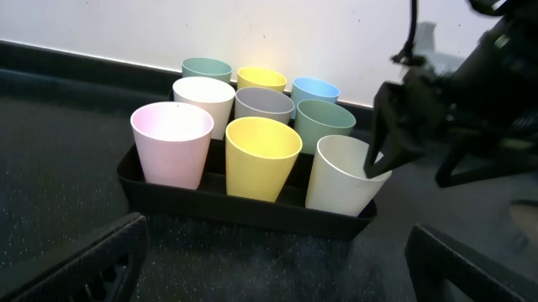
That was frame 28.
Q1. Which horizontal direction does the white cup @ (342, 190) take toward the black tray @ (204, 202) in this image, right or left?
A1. left

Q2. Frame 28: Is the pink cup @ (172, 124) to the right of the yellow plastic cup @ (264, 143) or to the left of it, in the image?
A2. left

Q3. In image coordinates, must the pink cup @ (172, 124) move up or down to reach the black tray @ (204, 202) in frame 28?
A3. down

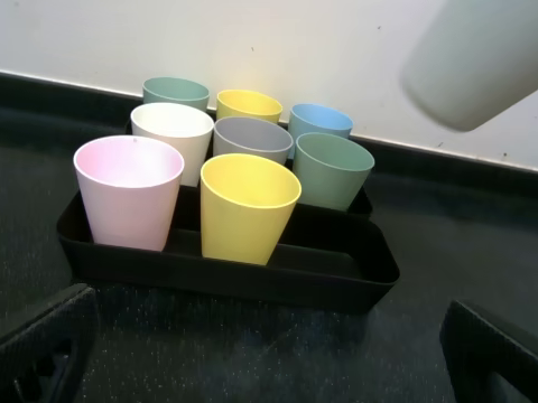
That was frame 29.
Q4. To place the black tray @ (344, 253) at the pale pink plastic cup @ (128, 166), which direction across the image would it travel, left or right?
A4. left

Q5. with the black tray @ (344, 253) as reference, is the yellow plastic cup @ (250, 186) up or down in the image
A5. up

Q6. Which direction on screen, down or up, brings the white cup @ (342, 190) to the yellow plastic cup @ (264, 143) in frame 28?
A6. up

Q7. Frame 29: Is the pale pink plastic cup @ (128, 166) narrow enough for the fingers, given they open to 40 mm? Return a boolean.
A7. false

